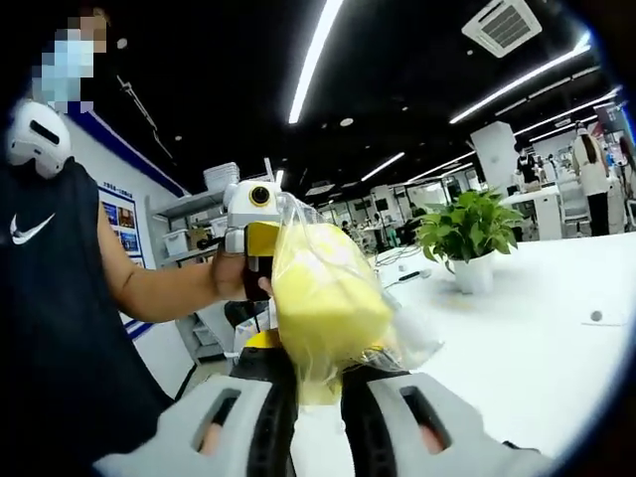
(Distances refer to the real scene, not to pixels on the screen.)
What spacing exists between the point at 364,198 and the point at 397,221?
3.961ft

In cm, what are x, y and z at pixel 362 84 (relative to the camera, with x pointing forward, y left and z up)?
(222.9, -56.4, 199.2)

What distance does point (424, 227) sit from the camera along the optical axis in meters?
0.603

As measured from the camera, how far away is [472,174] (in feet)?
14.567

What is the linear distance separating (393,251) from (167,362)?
2351 mm

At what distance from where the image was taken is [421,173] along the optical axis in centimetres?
521.6

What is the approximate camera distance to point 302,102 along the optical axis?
2123 millimetres

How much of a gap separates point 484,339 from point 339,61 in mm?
2574

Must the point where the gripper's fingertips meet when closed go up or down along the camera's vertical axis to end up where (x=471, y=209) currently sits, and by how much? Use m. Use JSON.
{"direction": "up", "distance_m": 0.126}

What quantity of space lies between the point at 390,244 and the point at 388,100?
342.4cm

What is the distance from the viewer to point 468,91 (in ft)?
7.569

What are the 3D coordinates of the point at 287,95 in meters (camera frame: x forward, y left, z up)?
(2.181, 0.400, 1.732)

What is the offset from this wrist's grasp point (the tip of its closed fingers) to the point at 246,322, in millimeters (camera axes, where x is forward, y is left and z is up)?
(1008, 452, -477)

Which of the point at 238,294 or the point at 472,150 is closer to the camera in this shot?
the point at 238,294

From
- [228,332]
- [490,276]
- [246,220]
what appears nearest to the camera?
[246,220]

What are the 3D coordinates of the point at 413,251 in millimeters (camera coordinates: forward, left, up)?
(1411, -683, -126)

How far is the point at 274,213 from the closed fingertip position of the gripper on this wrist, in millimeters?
161

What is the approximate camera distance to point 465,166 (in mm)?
4549

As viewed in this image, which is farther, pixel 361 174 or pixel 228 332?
pixel 361 174

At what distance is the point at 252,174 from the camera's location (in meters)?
4.191

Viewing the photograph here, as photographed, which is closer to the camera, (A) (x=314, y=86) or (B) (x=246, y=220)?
(B) (x=246, y=220)

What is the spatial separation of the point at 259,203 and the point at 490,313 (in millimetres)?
590

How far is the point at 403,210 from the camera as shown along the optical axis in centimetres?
547.6

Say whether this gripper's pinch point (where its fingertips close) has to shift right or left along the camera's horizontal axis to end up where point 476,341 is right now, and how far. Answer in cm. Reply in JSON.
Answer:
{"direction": "right", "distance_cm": 33.7}

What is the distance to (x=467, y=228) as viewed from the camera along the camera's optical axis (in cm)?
48.6

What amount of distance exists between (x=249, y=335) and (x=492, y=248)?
3.874 feet

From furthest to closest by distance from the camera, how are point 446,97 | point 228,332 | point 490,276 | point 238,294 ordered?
point 446,97, point 228,332, point 490,276, point 238,294
